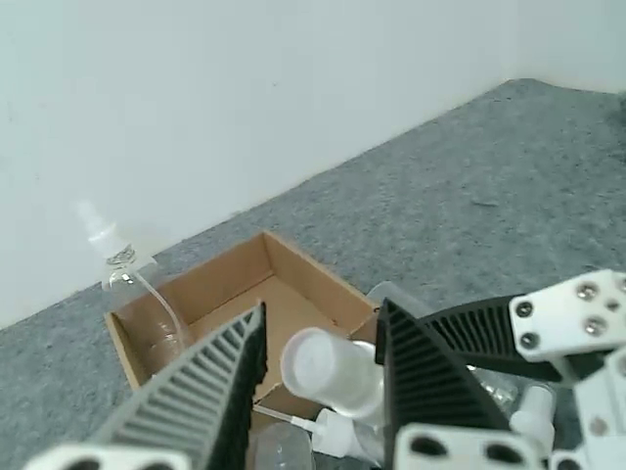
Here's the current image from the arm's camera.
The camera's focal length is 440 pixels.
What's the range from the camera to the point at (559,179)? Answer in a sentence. It's 46.4 centimetres away.
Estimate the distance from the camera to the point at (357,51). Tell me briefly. Close to 55.9 centimetres.
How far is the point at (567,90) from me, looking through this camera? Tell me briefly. Close to 65.8 centimetres.
